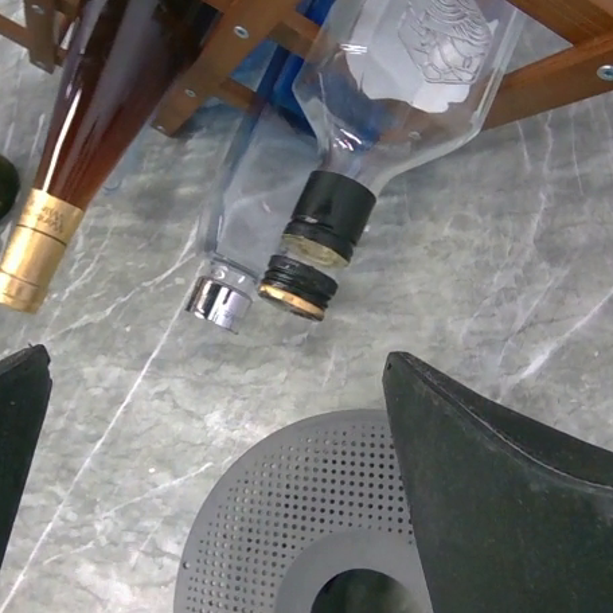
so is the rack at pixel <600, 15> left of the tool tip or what no
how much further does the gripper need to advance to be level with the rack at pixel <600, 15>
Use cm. 10.6
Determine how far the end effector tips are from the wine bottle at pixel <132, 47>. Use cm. 20.9
